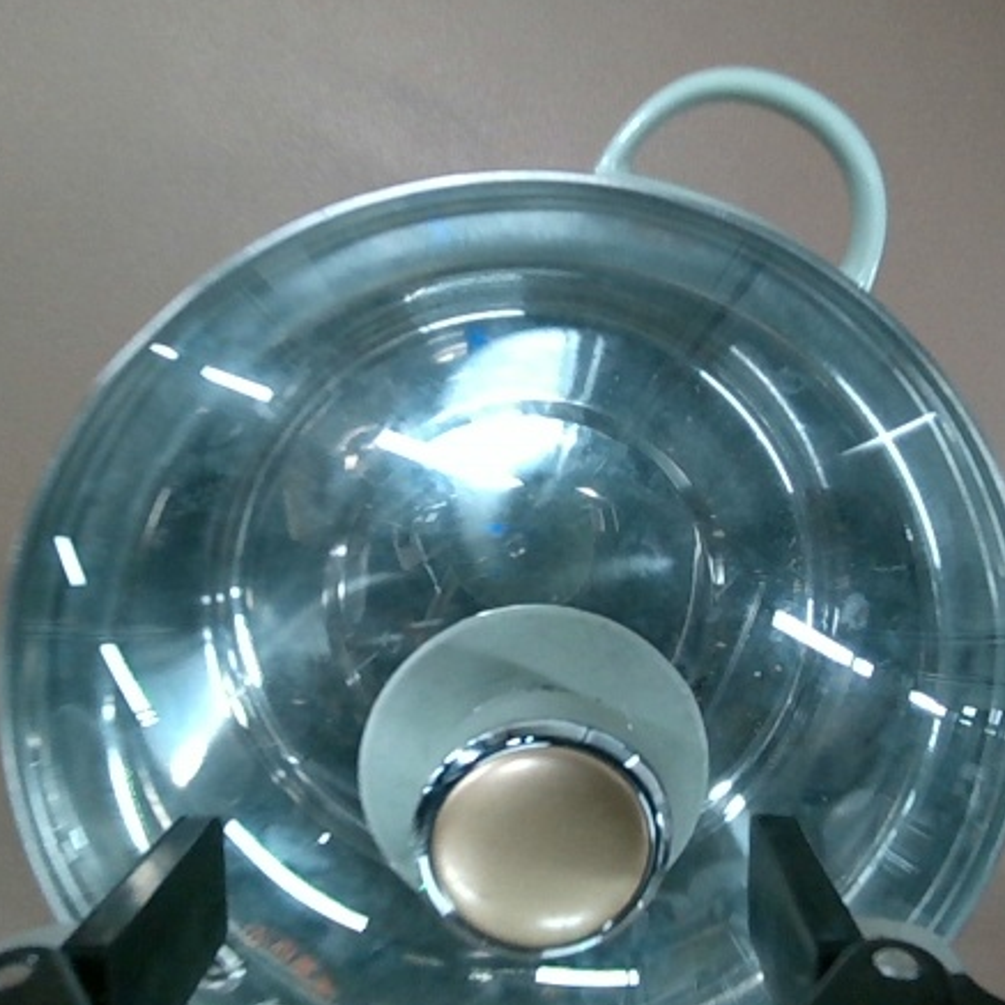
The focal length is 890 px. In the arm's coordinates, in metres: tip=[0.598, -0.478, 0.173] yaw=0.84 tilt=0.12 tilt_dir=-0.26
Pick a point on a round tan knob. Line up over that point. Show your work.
Round tan knob: pixel (539, 840)
Where the gripper would land: (489, 834)
Gap right in the image ≈ 0.009 m
Gap up in the image ≈ 0.007 m
Image right, in the arm's axes = (cos(yaw), sin(yaw)) = (cos(0.84), sin(0.84)) = (0.667, 0.745)
Image up, in the arm's axes = (-sin(yaw), cos(yaw)) = (-0.745, 0.667)
Move = gap right * image right + gap up * image up = 0.009 * (0.667, 0.745) + 0.007 * (-0.745, 0.667) = (0.001, 0.011) m
Target = tip + move = (0.598, -0.478) + (0.001, 0.011) = (0.599, -0.467) m
Distance to move = sqrt(0.001^2 + 0.011^2) = 0.011 m
Lined up already (within 0.02 m)? 0.011 < 0.02, so yes
